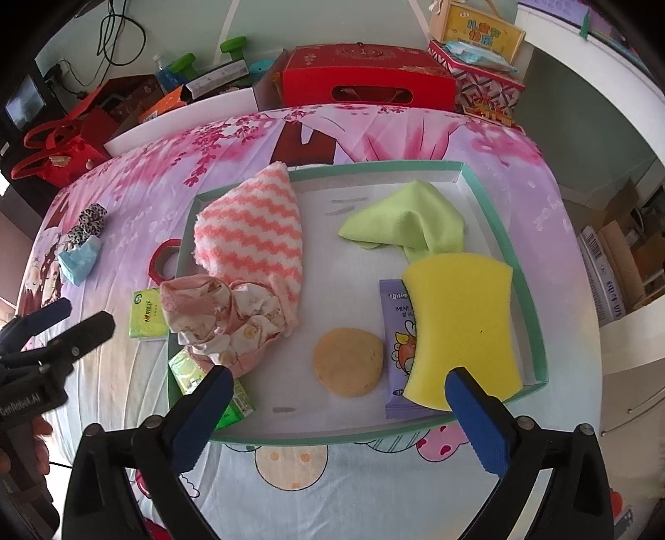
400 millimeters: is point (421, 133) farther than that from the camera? no
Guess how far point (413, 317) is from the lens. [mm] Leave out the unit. 181
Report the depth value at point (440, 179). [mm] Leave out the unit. 243
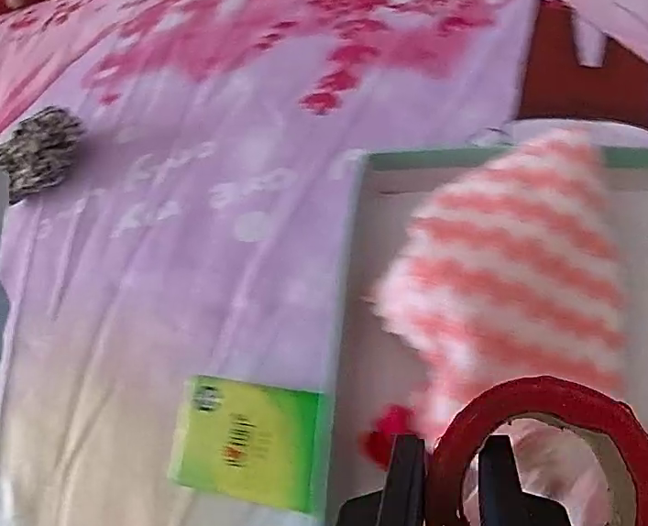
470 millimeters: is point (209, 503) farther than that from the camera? no
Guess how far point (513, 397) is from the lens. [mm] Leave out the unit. 108
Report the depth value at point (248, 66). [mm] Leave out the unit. 355
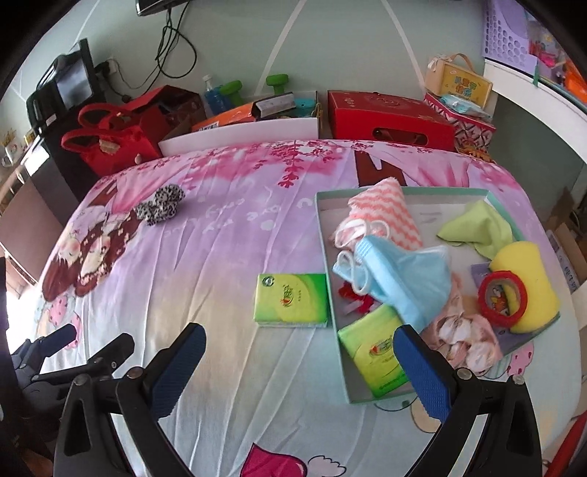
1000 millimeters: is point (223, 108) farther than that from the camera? no
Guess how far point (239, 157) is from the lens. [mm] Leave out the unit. 392
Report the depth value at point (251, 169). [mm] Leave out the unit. 363
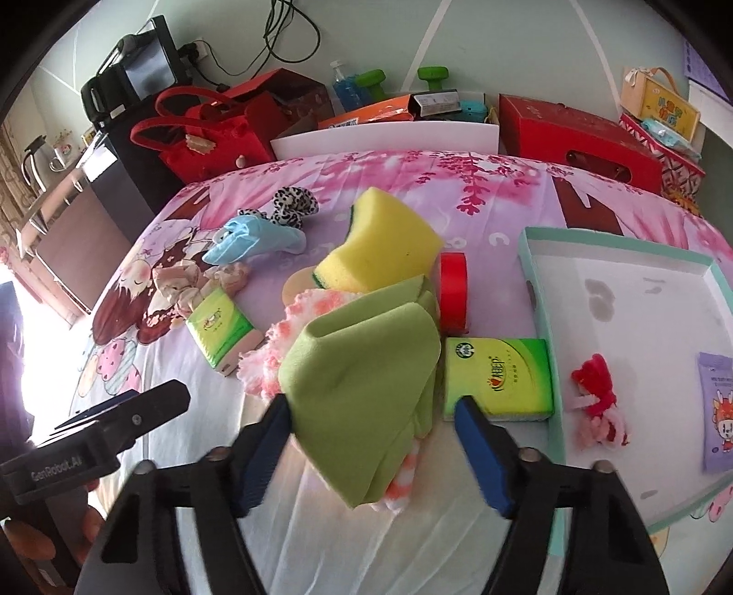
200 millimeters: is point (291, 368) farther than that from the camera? no
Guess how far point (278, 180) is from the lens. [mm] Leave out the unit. 380
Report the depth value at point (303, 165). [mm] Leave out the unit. 392
